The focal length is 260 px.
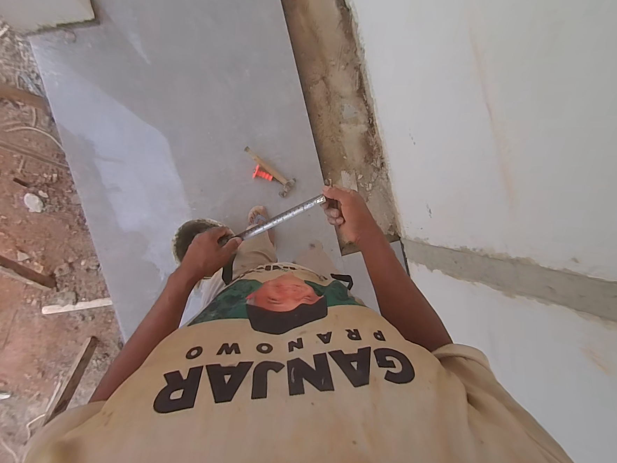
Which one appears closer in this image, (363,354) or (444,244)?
(363,354)

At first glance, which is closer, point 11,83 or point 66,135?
point 66,135

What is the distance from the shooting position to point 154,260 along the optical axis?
4.450 ft

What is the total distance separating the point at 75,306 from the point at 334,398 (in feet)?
6.399

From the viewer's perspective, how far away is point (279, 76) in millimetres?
1396

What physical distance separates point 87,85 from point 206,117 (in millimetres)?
563

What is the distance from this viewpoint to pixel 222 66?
1.390m

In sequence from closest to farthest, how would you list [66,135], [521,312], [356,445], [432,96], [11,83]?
1. [356,445]
2. [521,312]
3. [432,96]
4. [66,135]
5. [11,83]

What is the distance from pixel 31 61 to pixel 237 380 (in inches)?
85.83

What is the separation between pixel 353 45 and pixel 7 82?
1914 mm

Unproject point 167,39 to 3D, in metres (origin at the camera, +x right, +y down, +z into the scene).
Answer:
(-0.707, -0.966, 1.332)

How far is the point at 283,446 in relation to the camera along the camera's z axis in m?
0.169

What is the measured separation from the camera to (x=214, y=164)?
1.410m

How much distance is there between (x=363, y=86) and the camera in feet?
5.033

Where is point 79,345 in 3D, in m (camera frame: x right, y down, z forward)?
(-1.387, 0.692, 1.607)

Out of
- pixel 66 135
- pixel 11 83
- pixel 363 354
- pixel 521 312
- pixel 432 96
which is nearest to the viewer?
pixel 363 354

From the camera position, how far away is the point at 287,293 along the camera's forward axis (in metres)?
0.351

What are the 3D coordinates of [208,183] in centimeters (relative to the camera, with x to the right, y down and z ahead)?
(-53.0, -25.8, 141.1)

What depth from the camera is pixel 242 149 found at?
1.413 metres

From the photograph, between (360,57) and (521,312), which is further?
(360,57)

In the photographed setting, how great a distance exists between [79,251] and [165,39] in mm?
1266

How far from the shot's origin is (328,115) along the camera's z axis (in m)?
1.520

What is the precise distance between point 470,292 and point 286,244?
0.891 meters
